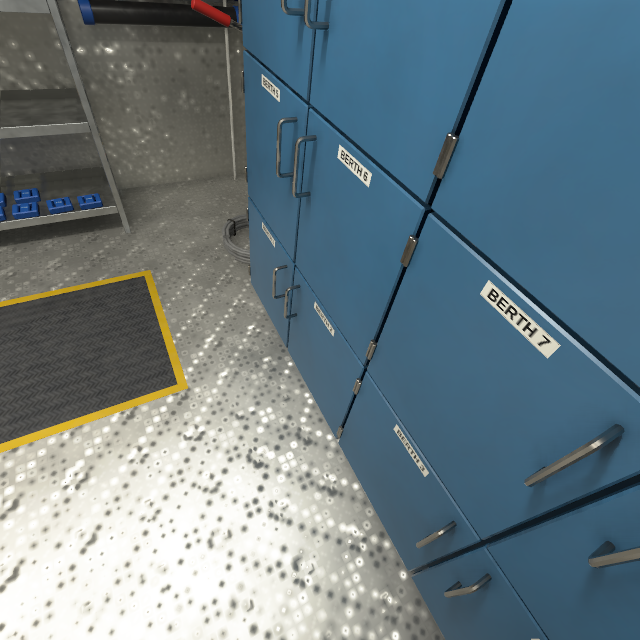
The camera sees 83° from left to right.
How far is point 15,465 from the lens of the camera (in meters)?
1.05

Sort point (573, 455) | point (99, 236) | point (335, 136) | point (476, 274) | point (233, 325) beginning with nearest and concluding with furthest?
point (573, 455)
point (476, 274)
point (335, 136)
point (233, 325)
point (99, 236)

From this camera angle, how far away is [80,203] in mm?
1610

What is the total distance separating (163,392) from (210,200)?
1223 mm

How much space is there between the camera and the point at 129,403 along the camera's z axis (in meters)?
1.21

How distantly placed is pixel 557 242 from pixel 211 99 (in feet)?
6.74

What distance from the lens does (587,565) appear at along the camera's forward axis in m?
0.43

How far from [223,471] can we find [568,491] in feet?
3.07

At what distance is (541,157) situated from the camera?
1.134 ft

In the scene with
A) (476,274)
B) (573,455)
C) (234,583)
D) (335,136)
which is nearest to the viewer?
(573,455)

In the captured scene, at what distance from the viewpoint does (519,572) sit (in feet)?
1.76

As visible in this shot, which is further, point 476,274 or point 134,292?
point 134,292

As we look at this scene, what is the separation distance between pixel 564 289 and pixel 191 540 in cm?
106.2

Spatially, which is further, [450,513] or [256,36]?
[256,36]

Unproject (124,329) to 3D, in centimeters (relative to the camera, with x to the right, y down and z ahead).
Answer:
(-75.8, 3.7, 140.1)

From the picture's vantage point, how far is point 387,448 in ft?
2.65

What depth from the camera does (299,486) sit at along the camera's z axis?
1.10 m

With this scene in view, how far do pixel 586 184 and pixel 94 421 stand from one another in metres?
1.35

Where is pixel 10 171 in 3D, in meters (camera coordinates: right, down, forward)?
(-1.477, -0.708, 1.724)

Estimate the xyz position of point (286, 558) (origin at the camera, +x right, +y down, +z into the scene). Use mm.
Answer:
(-91, 646, 979)

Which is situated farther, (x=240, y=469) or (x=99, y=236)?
(x=99, y=236)

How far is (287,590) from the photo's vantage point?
3.064 feet

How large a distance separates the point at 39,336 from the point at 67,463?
1.760 ft
